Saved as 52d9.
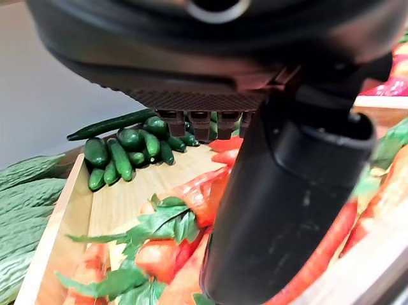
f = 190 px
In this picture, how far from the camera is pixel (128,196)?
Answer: 31.9 centimeters
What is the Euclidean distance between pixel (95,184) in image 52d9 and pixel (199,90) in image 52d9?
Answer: 36.7 centimeters
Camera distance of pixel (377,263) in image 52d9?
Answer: 8.0 centimeters
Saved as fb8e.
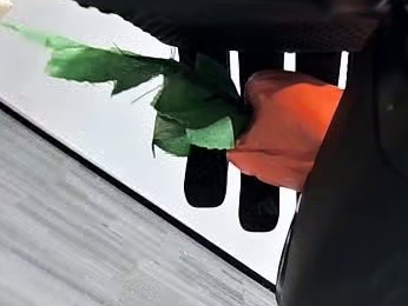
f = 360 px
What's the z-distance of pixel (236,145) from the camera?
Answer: 11.2 centimeters
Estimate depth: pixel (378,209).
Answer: 5.6 centimeters
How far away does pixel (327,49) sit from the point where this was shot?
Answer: 7.6 centimeters
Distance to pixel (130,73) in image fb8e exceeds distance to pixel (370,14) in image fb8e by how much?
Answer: 6.7 centimeters
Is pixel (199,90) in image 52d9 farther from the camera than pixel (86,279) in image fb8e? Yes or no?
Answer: no
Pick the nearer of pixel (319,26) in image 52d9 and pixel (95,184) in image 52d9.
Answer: pixel (319,26) in image 52d9
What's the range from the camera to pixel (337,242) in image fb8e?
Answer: 6.4 centimeters
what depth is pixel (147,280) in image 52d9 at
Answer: 14.6 centimeters
